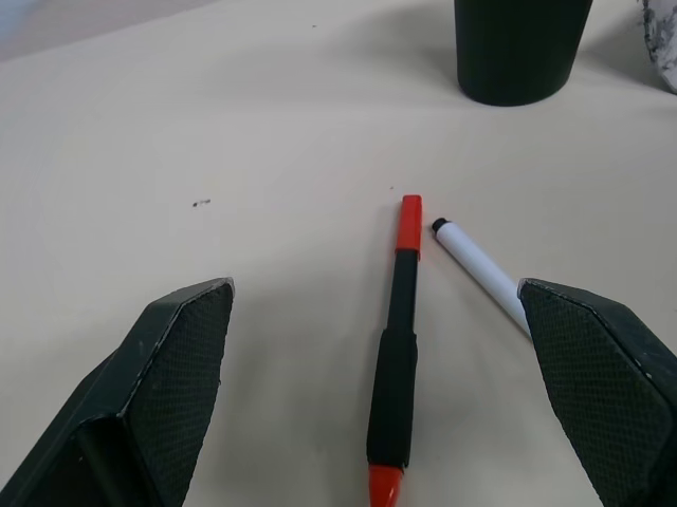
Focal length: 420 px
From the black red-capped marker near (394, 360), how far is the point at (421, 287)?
0.037 m.
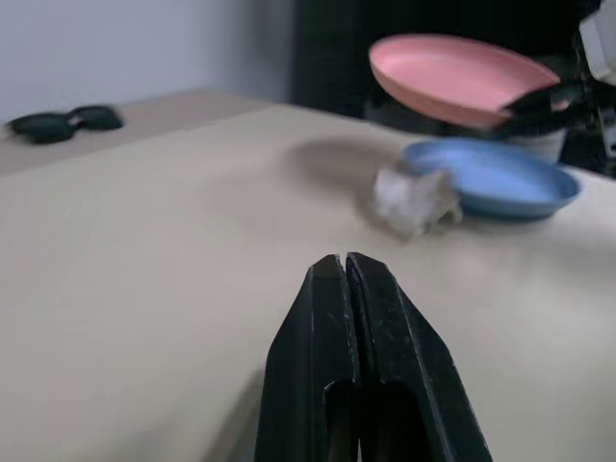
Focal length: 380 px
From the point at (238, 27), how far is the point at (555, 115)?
0.725 m.
